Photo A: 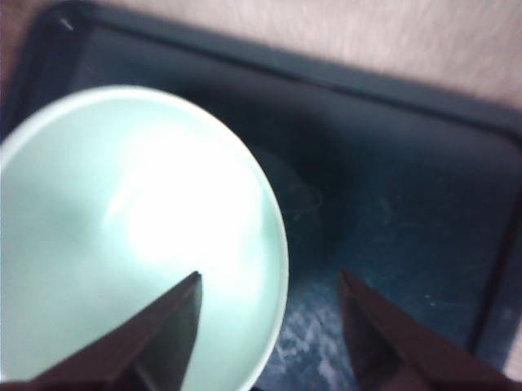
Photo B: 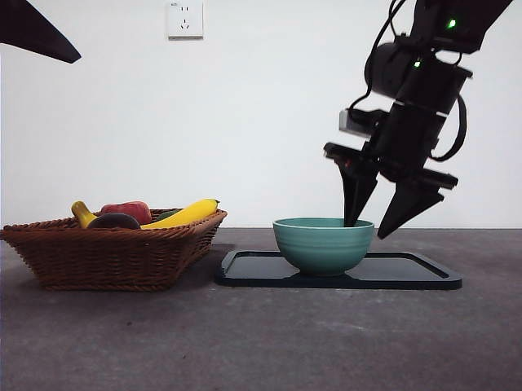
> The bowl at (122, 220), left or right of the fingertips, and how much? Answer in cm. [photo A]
7.0 centimetres left
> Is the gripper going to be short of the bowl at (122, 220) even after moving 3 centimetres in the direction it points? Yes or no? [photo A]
Yes
